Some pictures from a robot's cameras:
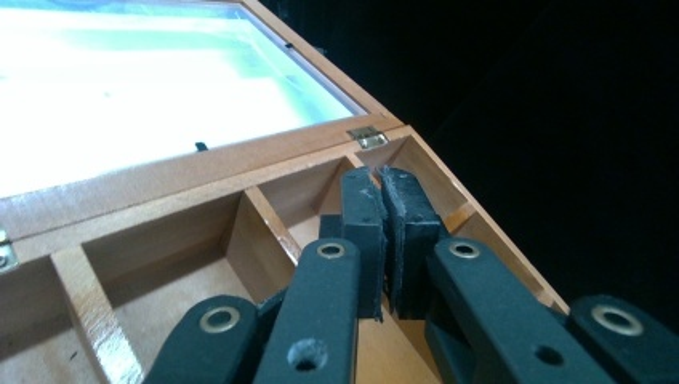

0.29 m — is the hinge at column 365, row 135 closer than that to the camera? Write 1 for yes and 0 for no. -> 1
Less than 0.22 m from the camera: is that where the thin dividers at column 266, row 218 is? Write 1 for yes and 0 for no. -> 1
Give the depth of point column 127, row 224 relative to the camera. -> 0.113 m
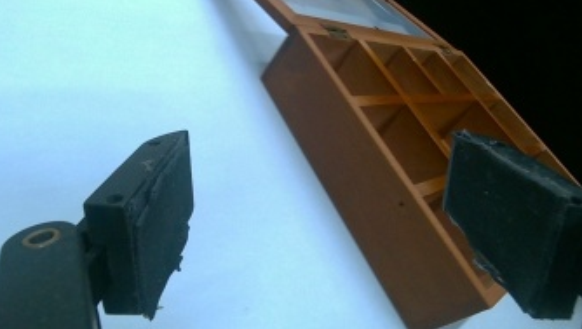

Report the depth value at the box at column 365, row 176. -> 0.221 m
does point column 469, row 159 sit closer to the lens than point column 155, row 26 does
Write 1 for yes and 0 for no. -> 1
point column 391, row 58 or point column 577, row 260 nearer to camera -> point column 577, row 260
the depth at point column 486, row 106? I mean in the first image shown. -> 0.847 m
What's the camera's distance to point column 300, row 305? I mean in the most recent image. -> 0.188 m
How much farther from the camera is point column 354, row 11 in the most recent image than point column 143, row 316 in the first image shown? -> 0.217 m
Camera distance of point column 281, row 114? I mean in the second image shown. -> 0.266 m
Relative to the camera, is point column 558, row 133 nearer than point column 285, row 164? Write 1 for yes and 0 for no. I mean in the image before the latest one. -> 0
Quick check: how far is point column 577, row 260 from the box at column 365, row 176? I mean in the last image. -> 0.151 m
